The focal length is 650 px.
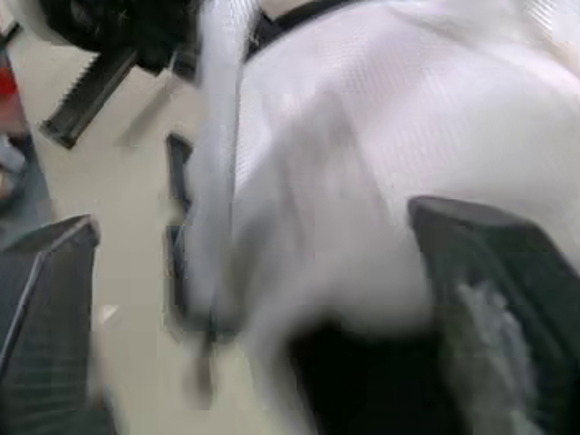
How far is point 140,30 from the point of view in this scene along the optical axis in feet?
0.700

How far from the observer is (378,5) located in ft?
0.437

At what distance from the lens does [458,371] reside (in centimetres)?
8.9

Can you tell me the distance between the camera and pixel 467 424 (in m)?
0.088

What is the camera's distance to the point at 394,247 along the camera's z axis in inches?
4.14

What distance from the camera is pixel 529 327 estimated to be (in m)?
0.072

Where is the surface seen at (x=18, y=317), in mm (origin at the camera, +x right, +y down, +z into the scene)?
(-29, 11, 68)

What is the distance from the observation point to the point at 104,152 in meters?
0.260

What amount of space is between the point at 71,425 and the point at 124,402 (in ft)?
0.428

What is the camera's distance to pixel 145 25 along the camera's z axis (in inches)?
8.39

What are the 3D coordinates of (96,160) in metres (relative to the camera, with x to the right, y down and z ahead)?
(-0.081, -0.024, 0.261)

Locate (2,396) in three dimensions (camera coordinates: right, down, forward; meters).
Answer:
(-0.028, 0.018, 0.061)

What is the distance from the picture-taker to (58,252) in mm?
81
